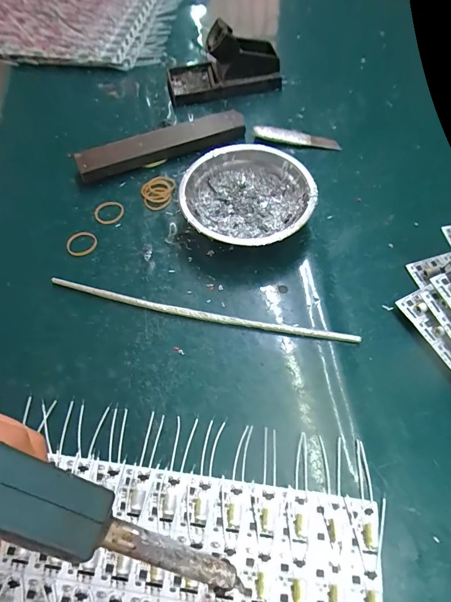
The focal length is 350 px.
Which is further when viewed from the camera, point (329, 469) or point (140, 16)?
point (140, 16)

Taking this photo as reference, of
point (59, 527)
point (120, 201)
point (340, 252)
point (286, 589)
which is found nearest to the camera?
point (59, 527)

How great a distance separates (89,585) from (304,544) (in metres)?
0.14

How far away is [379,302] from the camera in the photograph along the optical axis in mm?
305

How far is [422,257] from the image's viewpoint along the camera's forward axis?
0.32m

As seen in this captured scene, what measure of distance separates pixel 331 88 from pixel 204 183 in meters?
0.24

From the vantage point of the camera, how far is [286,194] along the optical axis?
35.6 cm

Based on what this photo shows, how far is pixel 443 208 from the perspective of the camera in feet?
1.15

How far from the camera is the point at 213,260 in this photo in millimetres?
340

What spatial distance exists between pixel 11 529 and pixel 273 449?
17.2 cm

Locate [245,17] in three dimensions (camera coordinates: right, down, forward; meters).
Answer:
(0.030, -0.414, 0.504)

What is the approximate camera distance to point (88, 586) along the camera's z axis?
0.22 metres

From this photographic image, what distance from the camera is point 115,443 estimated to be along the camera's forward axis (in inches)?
10.21

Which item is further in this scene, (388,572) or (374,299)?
(374,299)

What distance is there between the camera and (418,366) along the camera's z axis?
0.908 ft

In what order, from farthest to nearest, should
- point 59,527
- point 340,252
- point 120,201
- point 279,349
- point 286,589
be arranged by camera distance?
1. point 120,201
2. point 340,252
3. point 279,349
4. point 286,589
5. point 59,527

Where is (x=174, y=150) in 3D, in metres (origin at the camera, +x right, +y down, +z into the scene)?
(-0.058, -0.171, 0.393)

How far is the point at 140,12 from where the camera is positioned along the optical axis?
1.215 feet

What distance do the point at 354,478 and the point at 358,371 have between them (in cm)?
7.9

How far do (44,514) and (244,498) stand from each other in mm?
145

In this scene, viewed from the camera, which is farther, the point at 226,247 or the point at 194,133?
the point at 194,133

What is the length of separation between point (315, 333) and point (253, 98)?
319 millimetres

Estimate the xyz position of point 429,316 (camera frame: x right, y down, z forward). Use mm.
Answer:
(167, 12, 283)
